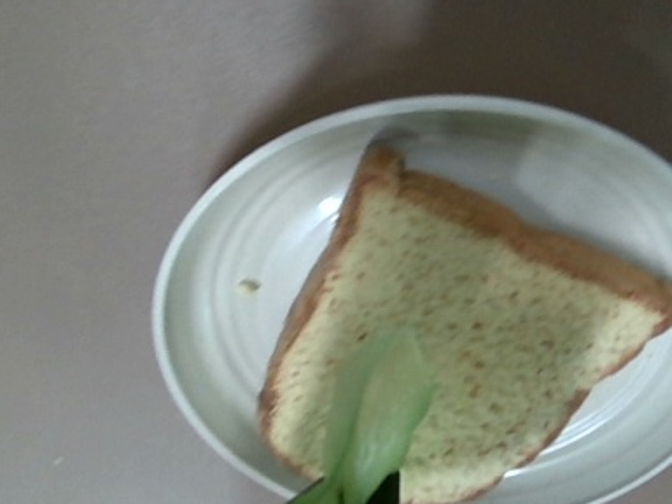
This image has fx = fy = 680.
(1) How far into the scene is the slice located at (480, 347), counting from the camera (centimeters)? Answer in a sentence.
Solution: Relative to the camera, the slice located at (480, 347) sits at a depth of 22.7 cm.
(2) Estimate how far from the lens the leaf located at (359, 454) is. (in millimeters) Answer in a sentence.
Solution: In camera coordinates, the leaf located at (359, 454) has a depth of 134 mm.
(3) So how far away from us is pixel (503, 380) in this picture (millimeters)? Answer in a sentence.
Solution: From where the picture was taken, pixel (503, 380) is about 236 mm away.
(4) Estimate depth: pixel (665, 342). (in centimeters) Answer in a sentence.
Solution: The camera is separated from pixel (665, 342) by 22.5 cm.
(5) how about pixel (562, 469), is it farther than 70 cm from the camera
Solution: No
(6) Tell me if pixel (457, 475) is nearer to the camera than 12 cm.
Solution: No
